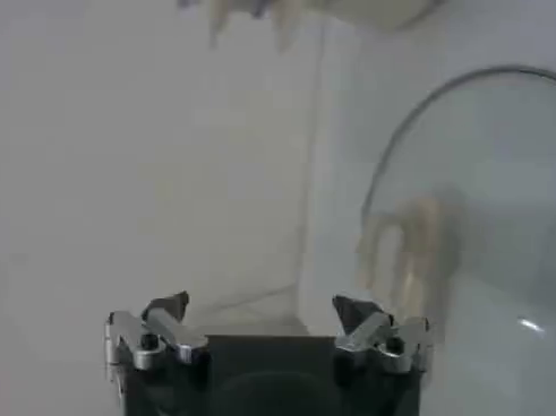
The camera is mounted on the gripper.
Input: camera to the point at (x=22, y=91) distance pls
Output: Approx. 56.8 centimetres
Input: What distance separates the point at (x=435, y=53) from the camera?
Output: Approx. 31.1 centimetres
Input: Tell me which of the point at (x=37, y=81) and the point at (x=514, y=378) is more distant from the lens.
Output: The point at (x=37, y=81)
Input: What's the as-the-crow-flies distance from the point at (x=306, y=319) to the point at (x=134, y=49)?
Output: Approx. 51.9 centimetres
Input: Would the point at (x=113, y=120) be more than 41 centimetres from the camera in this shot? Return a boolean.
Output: True
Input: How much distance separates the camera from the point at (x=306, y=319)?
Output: Approx. 60.2 centimetres
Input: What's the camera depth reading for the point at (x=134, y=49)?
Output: Approx. 59.2 centimetres
